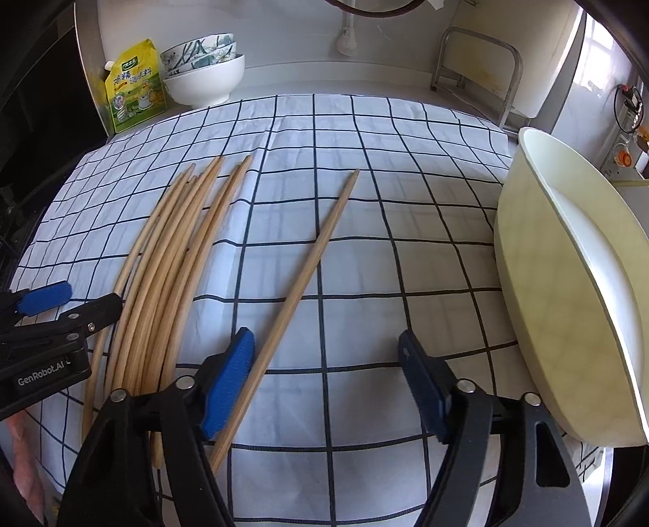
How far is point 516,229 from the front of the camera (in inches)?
4.25

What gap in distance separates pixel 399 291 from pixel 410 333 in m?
0.033

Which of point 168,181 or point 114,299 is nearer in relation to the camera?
point 114,299

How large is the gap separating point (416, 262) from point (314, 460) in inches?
4.85

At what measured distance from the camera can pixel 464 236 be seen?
161 mm

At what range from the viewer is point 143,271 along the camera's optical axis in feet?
0.435

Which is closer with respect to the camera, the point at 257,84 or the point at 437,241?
the point at 437,241

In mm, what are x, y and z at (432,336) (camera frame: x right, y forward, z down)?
(56, 122, 32)

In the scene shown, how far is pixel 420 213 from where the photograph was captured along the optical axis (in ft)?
0.560

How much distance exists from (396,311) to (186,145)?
27.6cm

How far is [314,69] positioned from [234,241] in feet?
1.351

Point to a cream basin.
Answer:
(568, 283)

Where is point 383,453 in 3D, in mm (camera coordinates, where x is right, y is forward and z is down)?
(26, 90, 80)

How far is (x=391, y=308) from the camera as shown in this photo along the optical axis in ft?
0.425

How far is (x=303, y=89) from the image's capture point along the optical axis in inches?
12.87

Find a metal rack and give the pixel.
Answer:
[518, 76]

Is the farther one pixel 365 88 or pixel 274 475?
pixel 365 88

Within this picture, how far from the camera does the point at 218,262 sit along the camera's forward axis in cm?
14.1

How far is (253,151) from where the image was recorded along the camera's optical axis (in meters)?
0.208
